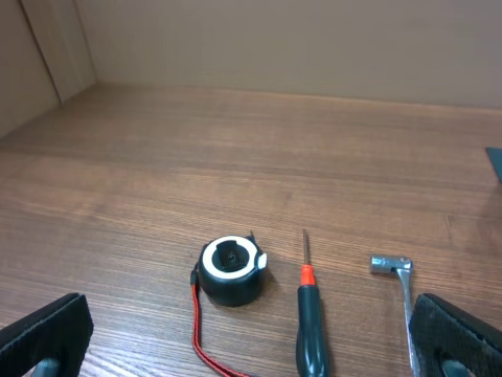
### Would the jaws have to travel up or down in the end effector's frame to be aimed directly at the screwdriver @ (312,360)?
down

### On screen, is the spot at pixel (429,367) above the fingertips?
no

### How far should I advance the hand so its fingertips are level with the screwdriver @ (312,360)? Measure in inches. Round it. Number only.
3

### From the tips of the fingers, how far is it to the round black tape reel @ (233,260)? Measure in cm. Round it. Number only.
18

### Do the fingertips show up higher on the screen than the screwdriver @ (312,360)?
yes

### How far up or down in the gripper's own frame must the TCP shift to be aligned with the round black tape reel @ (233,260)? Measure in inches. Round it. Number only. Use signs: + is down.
4

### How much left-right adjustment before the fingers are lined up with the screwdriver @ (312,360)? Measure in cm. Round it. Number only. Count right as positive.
4

